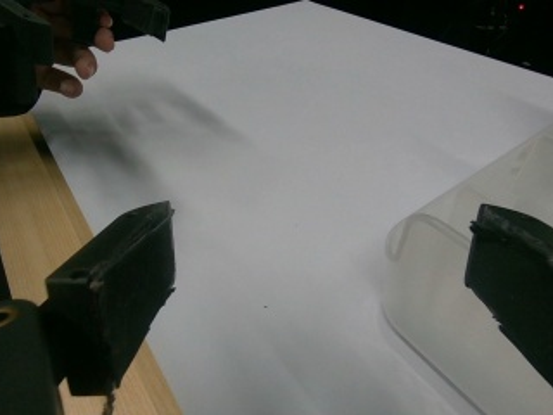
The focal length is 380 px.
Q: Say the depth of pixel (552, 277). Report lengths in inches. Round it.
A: 3 inches
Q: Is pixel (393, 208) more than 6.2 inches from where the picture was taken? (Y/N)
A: Y
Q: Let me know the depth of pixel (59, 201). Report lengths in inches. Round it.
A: 11 inches
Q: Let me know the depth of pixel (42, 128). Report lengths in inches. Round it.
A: 15 inches
